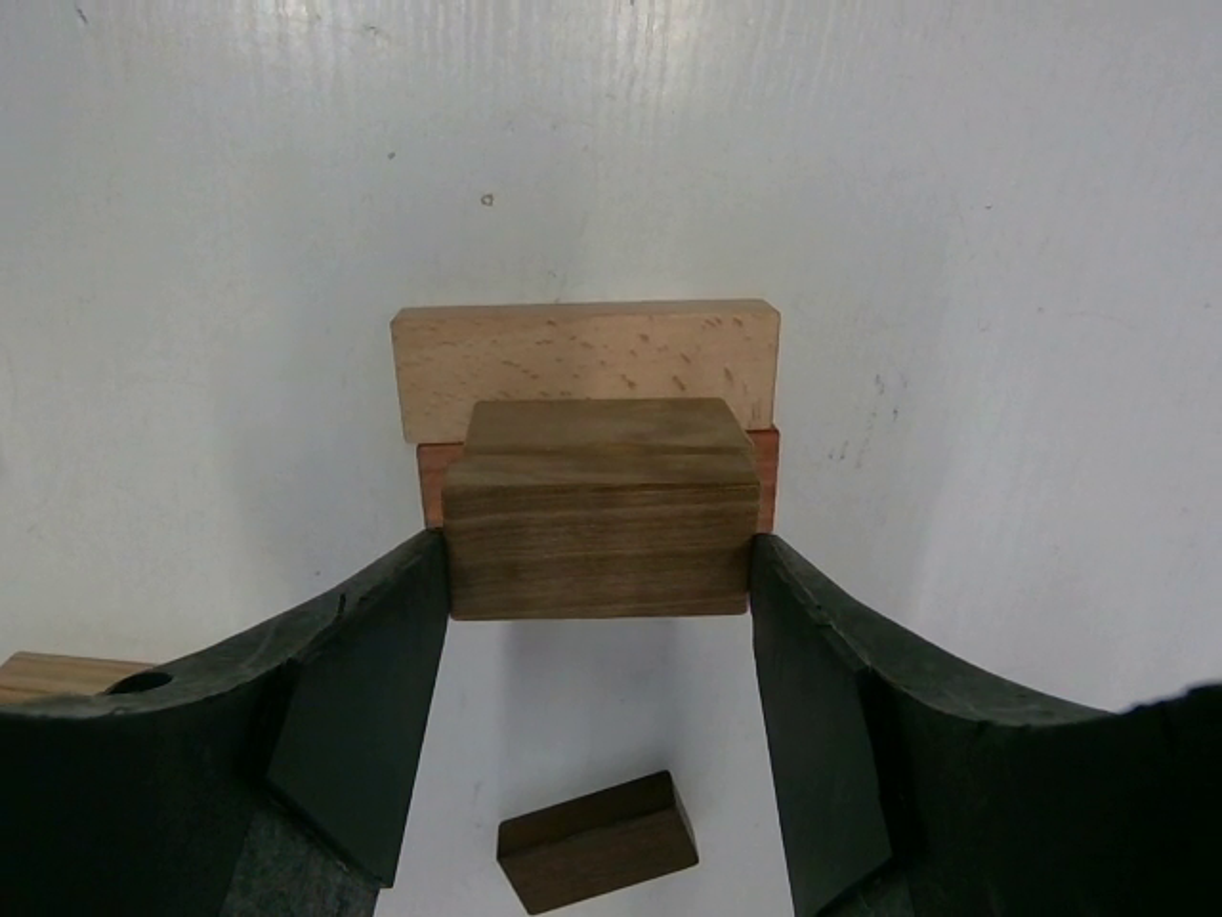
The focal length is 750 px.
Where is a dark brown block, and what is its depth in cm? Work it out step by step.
Position in the image: (604, 841)
Opposite edges: (507, 872), (683, 817)
Size in the image = √((683 − 507)² + (872 − 817)²) = 184 px
Physical size ≈ 5.9 cm
Depth = focal length × physical size / size in the image = 750 × 5.9 / 184 = 24.0 cm
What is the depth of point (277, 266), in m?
0.174
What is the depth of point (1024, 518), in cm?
22.1
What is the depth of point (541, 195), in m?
0.173
